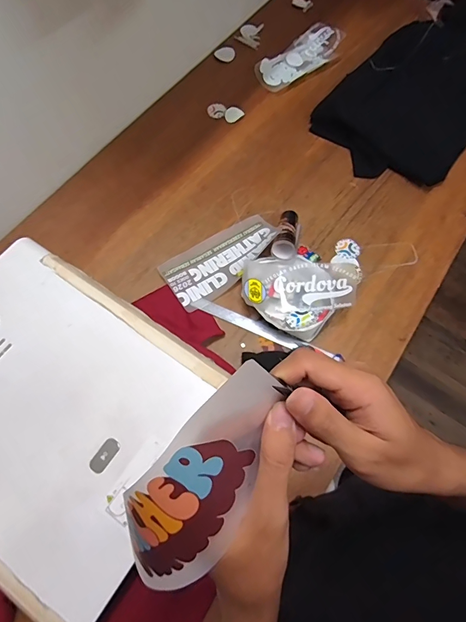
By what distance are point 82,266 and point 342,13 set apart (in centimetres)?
119.0

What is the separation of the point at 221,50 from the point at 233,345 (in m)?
0.954

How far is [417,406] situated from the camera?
155.0 cm

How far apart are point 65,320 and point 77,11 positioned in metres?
0.771

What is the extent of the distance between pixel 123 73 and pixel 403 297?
937 mm

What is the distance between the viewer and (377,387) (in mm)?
233

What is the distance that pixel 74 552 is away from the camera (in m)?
0.512

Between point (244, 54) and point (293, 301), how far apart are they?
2.835 ft

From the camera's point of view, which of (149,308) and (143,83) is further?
(143,83)

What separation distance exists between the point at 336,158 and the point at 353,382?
91.7cm

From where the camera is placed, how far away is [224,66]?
116.6 cm

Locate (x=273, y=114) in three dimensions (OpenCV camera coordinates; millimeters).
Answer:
(112, -547, 1072)

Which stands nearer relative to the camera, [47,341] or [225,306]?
[47,341]

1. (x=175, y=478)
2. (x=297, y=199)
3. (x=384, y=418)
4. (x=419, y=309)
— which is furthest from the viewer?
(x=297, y=199)

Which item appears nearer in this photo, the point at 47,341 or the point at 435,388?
the point at 47,341

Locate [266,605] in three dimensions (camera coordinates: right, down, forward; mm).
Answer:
(19, 167, 220)

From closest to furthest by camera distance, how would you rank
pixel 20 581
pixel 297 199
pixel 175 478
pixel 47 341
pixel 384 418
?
1. pixel 175 478
2. pixel 384 418
3. pixel 20 581
4. pixel 47 341
5. pixel 297 199

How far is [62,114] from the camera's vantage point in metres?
0.950

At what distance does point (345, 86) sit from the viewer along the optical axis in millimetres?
1069

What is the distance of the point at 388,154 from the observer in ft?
3.284

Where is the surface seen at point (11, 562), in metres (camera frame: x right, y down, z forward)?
(-0.290, 0.329, 0.506)

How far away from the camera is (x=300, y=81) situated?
1149 millimetres

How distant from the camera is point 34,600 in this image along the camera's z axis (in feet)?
1.616
